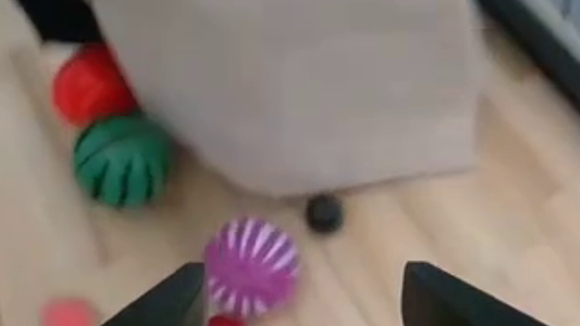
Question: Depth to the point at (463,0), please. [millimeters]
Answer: 289

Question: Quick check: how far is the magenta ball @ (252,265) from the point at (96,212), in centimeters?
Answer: 12.8

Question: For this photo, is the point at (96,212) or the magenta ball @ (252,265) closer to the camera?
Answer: magenta ball @ (252,265)

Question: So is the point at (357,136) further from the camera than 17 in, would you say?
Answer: No.

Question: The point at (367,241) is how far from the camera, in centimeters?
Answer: 36.9

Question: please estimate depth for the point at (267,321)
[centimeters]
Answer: 34.9

